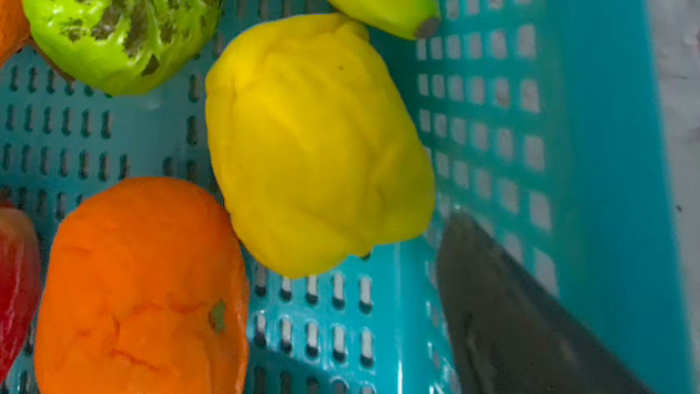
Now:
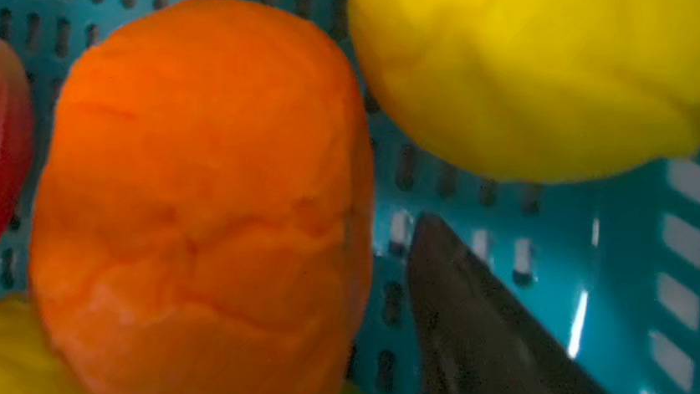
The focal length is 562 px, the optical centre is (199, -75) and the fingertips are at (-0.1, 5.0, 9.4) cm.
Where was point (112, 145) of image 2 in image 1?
[77, 270]
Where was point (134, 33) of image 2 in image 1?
[92, 203]
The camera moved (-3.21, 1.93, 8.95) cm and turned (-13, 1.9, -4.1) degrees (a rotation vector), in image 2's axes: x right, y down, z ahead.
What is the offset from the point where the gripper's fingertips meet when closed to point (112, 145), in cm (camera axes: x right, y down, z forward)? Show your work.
In image 1: (77, 270)
Lens distortion: small
Corrected for the turn = (77, 270) rotated by (13, -1.9, 4.1) degrees = (53, 107)
Shift in x = 53 − 112 = -59 px
Pixels from centre = 53 − 199 = -146 px
Depth = (focal length × move right − pixels from centre × move ahead) ÷ shift = (562 × (-3.21) − (-146) × 8.95) ÷ (-59) = (-1804.02 − (-1306.7)) ÷ (-59) = -497.32 ÷ (-59) = 8.4 cm
Right of the camera ≈ -1.3 cm
Down from the camera ≈ 3.0 cm
From the fingertips = (right, down, depth) − fingertips = (-1.3, 3.0, 8.4) − (-0.1, 5.0, 9.4) = (-1.2, -2.0, -1.0) cm
Would the fingertips close on that exact spot? no
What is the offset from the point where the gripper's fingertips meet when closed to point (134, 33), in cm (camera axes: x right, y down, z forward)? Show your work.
In image 1: (92, 203)
Lens distortion: small
Corrected for the turn = (92, 203) rotated by (13, -1.9, 4.1) degrees = (68, 51)
Shift in x = 68 − 134 = -66 px
Pixels from centre = 68 − 199 = -131 px
Depth = (focal length × move right − pixels from centre × move ahead) ÷ shift = (562 × (-3.21) − (-131) × 8.95) ÷ (-66) = (-1804.02 − (-1172.45)) ÷ (-66) = -631.57 ÷ (-66) = 9.6 cm
Right of the camera = (x − centre x) × depth ÷ focal length = (134 − 199) × 9.6 ÷ 562 = -1.1 cm
Down from the camera = (y − centre y) × depth ÷ focal length = (33 − (-75)) × 9.6 ÷ 562 = 1.8 cm
From the fingertips = (right, down, depth) − fingertips = (-1.1, 1.8, 9.6) − (-0.1, 5.0, 9.4) = (-1.0, -3.2, 0.2) cm
Would the fingertips close on that exact spot? no
